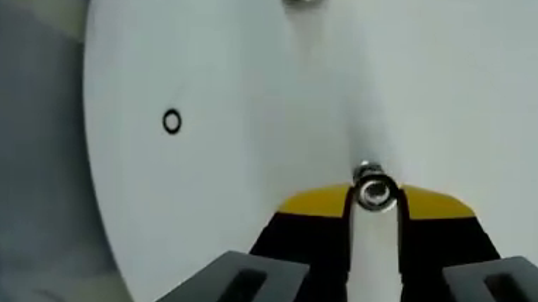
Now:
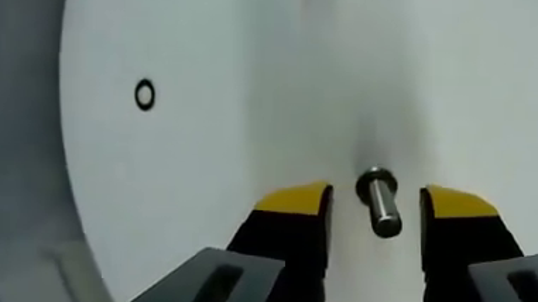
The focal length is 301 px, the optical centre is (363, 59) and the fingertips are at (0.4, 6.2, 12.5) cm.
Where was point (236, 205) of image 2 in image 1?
[256, 211]
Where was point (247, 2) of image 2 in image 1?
[252, 43]
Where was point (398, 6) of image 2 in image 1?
[371, 40]
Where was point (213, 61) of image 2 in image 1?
[229, 91]
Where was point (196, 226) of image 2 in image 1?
[222, 234]
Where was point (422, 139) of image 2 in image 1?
[401, 148]
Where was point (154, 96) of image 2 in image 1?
[180, 122]
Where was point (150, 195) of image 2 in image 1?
[179, 208]
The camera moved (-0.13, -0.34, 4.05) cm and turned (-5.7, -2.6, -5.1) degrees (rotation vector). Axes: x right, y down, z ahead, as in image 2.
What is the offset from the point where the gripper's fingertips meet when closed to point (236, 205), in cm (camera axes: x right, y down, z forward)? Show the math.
In image 1: (256, 211)
Lens distortion: large, but it mostly cancels out here
Corrected for the turn = (256, 211) rotated by (5.7, 2.6, 5.1) degrees = (264, 164)
Disparity in y = 164 − 205 = -41 px
Pixels from centre = 164 − 59 = 105 px
Depth = (focal length × move down − pixels from centre × move ahead) ÷ disparity = (301 × (-0.34) − 105 × 4.05) ÷ (-41) = (-102.34 − 425.25) ÷ (-41) = -527.59 ÷ (-41) = 12.9 cm
Right of the camera ≈ -6.4 cm
Down from the camera ≈ 7.4 cm
Offset = (right, down, depth) − fingertips = (-6.4, 7.4, 12.9) − (0.4, 6.2, 12.5) = (-6.8, 1.2, 0.4) cm
Between the fingers? no
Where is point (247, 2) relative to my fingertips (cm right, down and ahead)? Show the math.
In image 1: (252, 43)
Lens distortion: small
Corrected for the turn = (252, 43) rotated by (5.7, 2.6, 5.1) degrees = (269, 4)
Disparity in x = 269 − 247 = 22 px
Pixels from centre = 269 − 363 = -94 px
Depth = (focal length × move right − pixels from centre × move ahead) ÷ disparity = (301 × (-0.13) − (-94) × 4.05) ÷ 22 = (-39.13 − (-380.7)) ÷ 22 = 341.57 ÷ 22 = 15.5 cm
Right of the camera ≈ -6.4 cm
Down from the camera ≈ -3.2 cm
Offset = (right, down, depth) − fingertips = (-6.4, -3.2, 15.5) − (0.4, 6.2, 12.5) = (-6.8, -9.4, 3.0) cm
Between the fingers? no
